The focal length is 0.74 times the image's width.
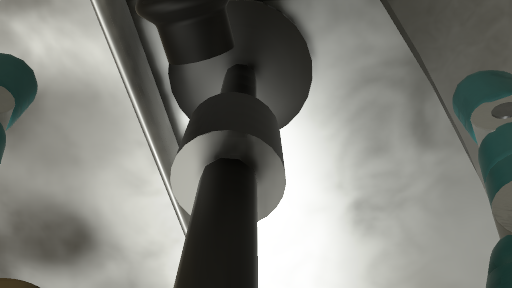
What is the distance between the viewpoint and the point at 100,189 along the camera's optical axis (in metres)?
0.310

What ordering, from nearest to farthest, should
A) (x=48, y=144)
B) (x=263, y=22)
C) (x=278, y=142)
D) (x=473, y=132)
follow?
(x=473, y=132), (x=278, y=142), (x=263, y=22), (x=48, y=144)

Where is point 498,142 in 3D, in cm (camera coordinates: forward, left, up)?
(8.6, -5.5, 0.0)

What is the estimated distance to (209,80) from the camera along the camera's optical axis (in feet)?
0.846

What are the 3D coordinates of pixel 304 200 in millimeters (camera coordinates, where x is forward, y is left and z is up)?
(322, -41, -48)

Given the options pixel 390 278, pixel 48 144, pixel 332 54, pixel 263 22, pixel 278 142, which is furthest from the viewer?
pixel 390 278

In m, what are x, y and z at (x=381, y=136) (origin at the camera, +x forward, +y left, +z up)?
(0.294, -0.097, 0.006)

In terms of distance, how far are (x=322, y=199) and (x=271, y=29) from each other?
5.91 inches

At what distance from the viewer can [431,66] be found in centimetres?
112.3

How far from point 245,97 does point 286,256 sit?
0.224m

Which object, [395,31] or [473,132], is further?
[395,31]

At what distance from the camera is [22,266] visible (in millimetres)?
349

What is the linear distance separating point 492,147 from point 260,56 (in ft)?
0.594

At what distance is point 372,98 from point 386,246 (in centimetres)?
14.6

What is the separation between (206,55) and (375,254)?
0.284 m

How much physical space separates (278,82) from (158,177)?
0.125 m

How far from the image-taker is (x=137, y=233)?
0.331 meters

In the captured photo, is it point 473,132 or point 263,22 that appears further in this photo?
point 263,22

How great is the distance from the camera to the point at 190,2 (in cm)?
12.0

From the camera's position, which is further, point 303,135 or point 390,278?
point 390,278

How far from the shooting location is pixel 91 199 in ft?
1.033

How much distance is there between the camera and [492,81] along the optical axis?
0.105 metres

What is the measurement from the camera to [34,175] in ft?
0.997
